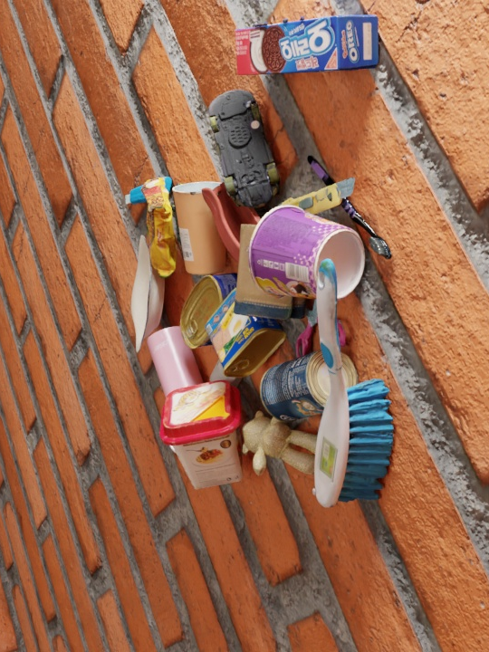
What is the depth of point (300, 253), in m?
0.905
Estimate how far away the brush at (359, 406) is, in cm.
92.0
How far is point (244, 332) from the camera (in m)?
1.103
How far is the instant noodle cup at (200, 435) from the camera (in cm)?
120.0
